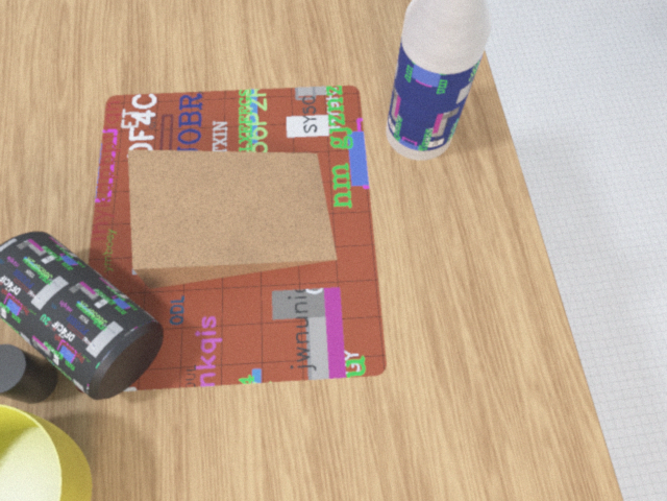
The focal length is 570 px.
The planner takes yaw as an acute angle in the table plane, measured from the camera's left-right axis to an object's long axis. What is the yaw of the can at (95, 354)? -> 37 degrees
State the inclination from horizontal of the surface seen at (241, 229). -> 16 degrees
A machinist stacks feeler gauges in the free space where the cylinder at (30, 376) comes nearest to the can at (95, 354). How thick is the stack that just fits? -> 0.4 centimetres
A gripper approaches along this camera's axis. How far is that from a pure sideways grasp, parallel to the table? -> 67 degrees
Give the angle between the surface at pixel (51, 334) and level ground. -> 31 degrees
